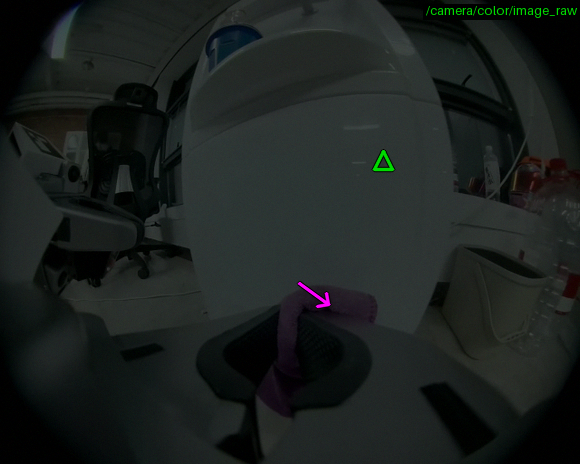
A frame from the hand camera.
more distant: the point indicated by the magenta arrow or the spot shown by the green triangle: point indicated by the magenta arrow
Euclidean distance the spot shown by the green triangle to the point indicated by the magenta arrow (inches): 4
